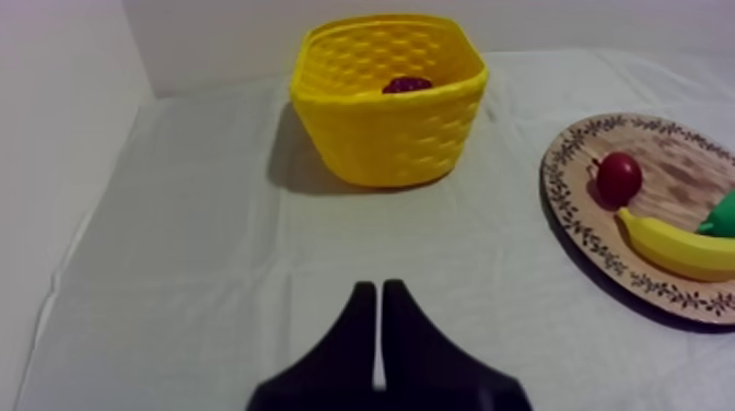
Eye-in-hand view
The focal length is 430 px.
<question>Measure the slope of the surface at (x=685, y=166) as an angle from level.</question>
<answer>Roughly 2°.</answer>
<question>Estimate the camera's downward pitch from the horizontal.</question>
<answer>Roughly 43°.</answer>
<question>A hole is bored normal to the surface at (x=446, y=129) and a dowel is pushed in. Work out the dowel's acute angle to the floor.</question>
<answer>Roughly 10°.</answer>
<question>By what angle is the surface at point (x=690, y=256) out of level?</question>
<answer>Roughly 56°.</answer>
